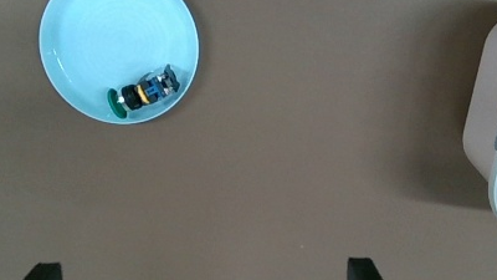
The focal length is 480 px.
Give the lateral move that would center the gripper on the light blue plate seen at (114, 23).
Left: 5 in
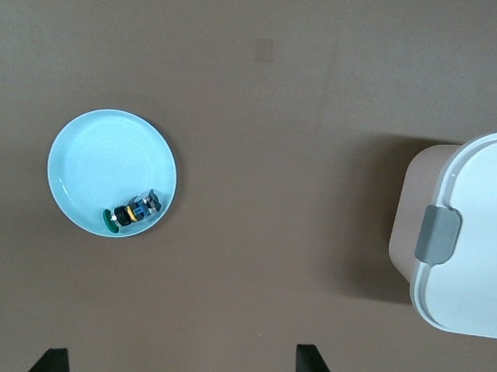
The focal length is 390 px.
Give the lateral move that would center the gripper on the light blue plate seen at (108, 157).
Left: 5 in
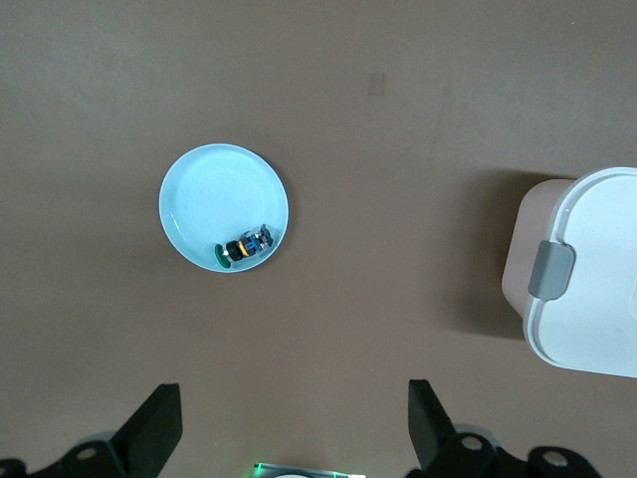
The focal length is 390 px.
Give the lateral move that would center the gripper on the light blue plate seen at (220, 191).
Left: 5 in
